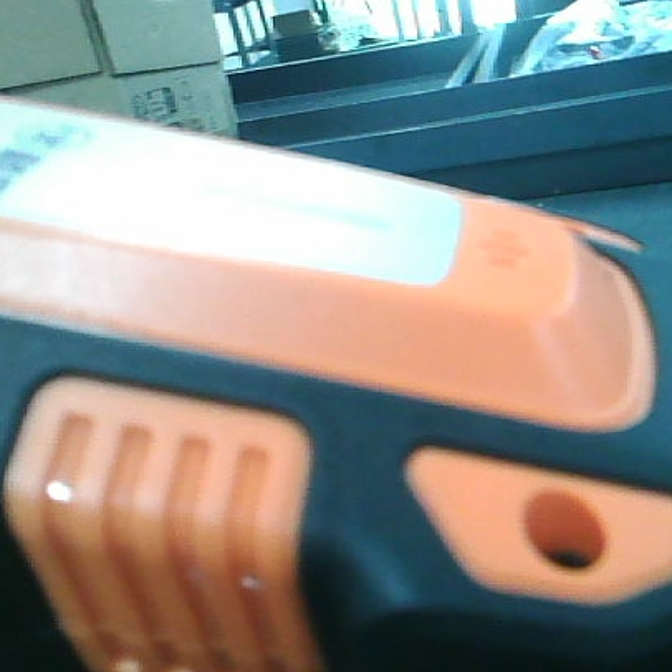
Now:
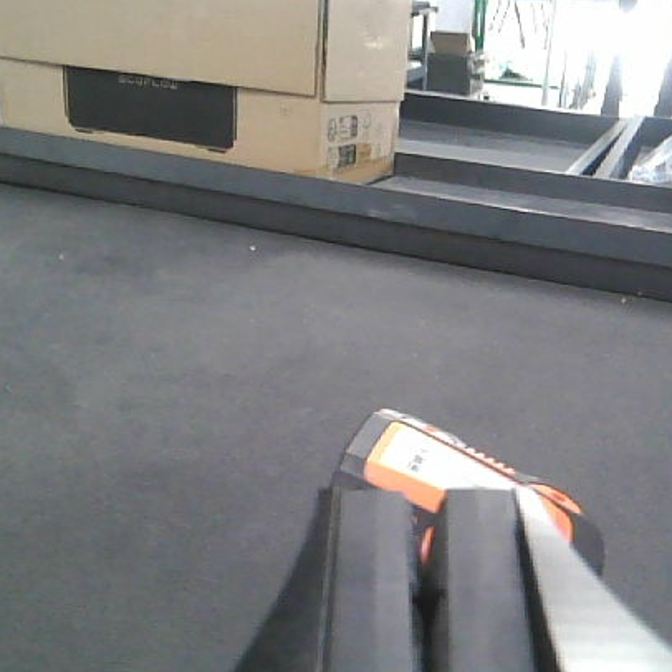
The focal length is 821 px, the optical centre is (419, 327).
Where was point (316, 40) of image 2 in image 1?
[80, 1]
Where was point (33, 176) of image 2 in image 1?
out of view
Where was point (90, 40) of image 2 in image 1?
out of view
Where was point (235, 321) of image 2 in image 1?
hidden
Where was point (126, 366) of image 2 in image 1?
out of view
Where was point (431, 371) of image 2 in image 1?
hidden
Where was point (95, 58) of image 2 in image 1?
out of view
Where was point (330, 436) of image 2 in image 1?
hidden
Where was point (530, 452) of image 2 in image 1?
hidden
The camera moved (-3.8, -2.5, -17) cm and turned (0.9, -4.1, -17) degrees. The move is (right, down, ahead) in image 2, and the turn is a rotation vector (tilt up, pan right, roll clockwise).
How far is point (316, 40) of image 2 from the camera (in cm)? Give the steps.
Same point in image 1: (80, 1)
Lens distortion: small
Corrected for the turn = (80, 1) rotated by (-0.9, 4.1, 17) degrees = (252, -51)
Parallax in y = -51 - 40 = -91 px
Pixels from centre = -51 - 327 = -378 px
Depth = (focal length · move down - pixels from centre · move ahead) / parallax = (821 · (-2.5) - (-378) · (-17)) / (-91) = (-2052.5 - 6426) / (-91) = -8478.5 / (-91) = 93.2 cm
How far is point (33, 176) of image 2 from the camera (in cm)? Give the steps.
Same point in image 1: out of view, so can't triangulate
Estimated depth ≈ 111.5 cm
